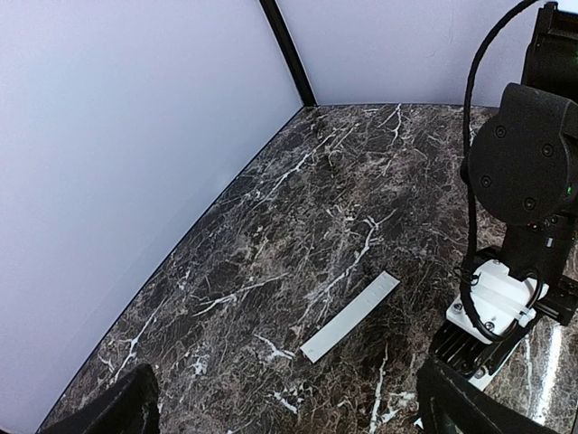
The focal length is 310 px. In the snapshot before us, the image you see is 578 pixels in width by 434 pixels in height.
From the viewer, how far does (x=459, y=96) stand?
648 mm

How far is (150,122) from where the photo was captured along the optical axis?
1.860 feet

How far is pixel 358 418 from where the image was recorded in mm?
277

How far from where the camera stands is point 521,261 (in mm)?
171

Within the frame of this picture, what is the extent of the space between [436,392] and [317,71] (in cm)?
91.6

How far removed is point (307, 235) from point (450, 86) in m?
0.54

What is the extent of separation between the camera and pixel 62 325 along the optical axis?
467mm

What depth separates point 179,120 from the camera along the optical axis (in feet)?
2.02

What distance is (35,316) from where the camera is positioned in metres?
0.42

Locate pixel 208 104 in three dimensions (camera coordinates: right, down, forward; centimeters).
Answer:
(-16.8, -26.0, 66.6)

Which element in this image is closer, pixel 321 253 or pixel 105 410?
pixel 105 410

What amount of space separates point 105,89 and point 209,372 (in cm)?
51.5

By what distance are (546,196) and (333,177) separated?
0.48 m

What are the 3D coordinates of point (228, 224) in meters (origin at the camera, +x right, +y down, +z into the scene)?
(-0.104, 0.013, 0.605)

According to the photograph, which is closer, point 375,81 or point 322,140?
point 322,140

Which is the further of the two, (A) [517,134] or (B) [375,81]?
(B) [375,81]

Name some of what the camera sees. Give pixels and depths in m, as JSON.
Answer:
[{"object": "cover strip", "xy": [350, 316], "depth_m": 0.369}]

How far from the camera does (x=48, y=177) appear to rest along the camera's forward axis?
42.8 centimetres
